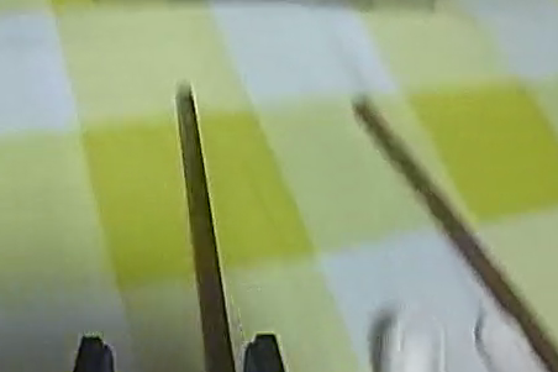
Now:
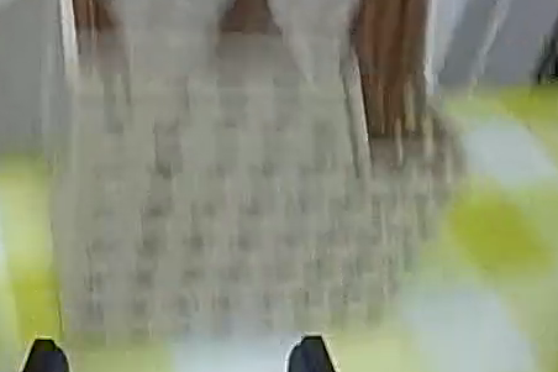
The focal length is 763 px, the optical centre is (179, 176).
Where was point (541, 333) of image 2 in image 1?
out of view
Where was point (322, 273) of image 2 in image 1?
out of view
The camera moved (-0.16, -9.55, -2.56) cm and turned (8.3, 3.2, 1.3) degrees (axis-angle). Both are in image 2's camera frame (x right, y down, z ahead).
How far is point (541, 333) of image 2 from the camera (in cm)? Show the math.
Match in image 1: out of view, so can't triangulate
Estimated depth ≈ 34.3 cm
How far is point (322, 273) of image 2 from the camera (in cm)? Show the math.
Match in image 1: out of view, so can't triangulate
Estimated depth ≈ 28.7 cm
